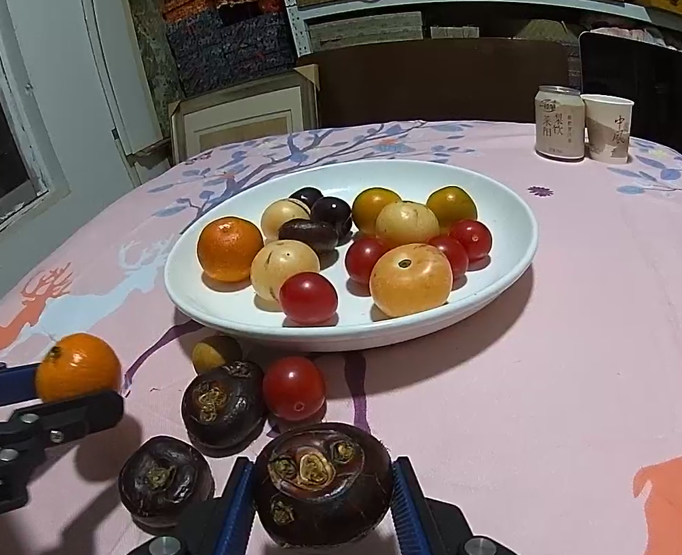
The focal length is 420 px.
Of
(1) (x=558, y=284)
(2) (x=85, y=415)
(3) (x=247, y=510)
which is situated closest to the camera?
(3) (x=247, y=510)

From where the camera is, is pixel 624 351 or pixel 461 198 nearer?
pixel 624 351

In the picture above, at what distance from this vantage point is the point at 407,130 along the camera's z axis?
0.618 meters

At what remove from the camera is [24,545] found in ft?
0.442

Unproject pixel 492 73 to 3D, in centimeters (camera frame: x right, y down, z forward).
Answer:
(47.2, -67.0, 115.8)

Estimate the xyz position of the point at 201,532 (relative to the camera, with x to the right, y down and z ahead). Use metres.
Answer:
(-0.031, 0.054, 0.075)

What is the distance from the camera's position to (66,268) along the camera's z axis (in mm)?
403

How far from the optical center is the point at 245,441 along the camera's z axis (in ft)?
0.595

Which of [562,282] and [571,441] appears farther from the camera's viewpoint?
[562,282]

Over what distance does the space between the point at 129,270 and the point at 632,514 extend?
0.422m

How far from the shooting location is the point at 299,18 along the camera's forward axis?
4.235 feet

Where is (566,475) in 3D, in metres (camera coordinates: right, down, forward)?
(0.094, 0.075, 0.138)

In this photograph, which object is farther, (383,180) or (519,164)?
(519,164)

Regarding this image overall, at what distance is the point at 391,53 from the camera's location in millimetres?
1247

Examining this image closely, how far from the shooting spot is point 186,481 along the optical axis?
144mm

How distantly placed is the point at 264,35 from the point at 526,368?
1.626 m

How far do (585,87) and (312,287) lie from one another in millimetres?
1220

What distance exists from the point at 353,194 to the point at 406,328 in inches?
8.78

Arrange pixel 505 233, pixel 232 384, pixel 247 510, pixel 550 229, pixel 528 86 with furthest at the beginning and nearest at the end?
pixel 528 86 → pixel 550 229 → pixel 505 233 → pixel 232 384 → pixel 247 510

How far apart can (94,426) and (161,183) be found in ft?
1.836

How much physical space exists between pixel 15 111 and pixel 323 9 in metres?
1.112

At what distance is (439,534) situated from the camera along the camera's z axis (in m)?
0.075

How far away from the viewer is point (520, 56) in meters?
1.096
